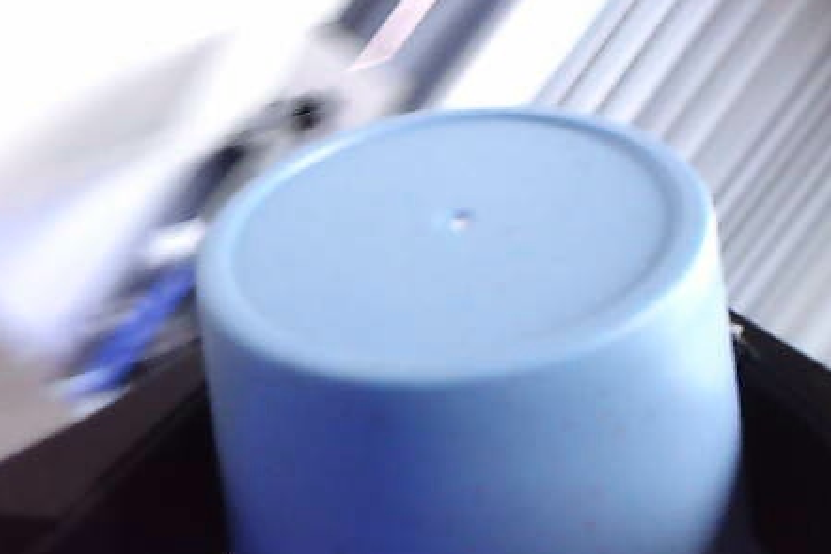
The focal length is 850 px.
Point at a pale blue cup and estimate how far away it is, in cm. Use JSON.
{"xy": [469, 357], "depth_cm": 7.9}
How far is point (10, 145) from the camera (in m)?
1.000
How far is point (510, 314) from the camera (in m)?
0.082
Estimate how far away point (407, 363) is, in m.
0.078
